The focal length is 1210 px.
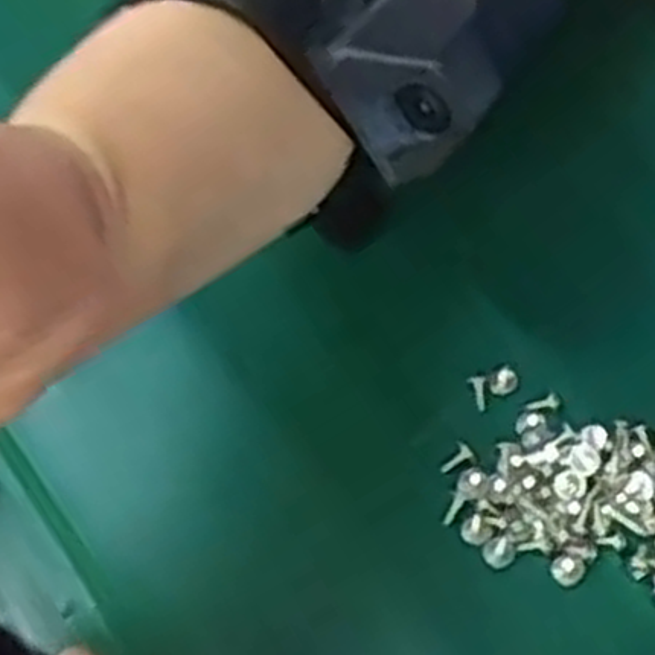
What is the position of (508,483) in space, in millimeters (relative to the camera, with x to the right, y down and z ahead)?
(44, 37, 293)

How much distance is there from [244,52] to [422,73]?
0.135 ft

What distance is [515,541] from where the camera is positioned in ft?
0.94

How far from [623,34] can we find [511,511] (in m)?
0.16

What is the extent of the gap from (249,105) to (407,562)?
0.386 feet

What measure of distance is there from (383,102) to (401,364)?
0.10 metres

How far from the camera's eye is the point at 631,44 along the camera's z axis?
365 millimetres

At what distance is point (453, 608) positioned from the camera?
28.7 centimetres

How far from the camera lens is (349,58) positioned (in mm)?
228

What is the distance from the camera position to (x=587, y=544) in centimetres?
28.5

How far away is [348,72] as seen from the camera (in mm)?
229

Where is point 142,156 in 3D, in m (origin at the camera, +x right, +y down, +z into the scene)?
(-0.034, -0.032, 0.228)

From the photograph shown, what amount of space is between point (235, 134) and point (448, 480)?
107mm

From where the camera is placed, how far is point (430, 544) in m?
0.29

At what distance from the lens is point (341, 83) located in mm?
232

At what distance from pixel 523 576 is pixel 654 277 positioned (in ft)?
0.31

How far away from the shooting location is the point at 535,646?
279 millimetres

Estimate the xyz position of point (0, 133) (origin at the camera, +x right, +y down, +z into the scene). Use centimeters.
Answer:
(-5.5, -3.3, 20.8)
